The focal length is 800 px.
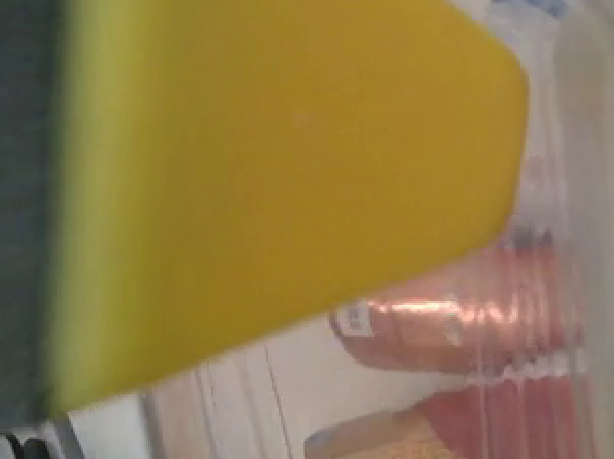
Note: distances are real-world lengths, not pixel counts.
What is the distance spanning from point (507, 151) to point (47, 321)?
3.4 cm

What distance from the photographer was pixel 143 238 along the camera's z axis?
1.61 inches

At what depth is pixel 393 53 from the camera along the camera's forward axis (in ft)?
0.16

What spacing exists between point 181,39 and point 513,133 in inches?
1.10

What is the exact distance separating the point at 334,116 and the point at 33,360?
0.02 m

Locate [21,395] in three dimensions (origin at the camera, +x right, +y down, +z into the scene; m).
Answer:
(-0.015, 0.009, 0.043)

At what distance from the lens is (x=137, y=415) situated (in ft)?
1.62

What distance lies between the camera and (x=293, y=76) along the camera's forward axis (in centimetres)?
4.4

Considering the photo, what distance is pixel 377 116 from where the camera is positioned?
0.05 metres

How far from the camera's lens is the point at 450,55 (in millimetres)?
53

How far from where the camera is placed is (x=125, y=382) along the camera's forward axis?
0.04 m

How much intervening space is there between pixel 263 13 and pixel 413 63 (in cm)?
1.2

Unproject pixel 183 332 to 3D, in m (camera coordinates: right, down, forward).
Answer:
(-0.007, 0.006, 0.043)

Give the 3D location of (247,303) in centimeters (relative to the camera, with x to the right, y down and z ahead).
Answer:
(-0.3, 0.4, 4.5)

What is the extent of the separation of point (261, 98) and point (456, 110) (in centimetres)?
1.6

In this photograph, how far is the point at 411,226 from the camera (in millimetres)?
53

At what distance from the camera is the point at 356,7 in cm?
4.7
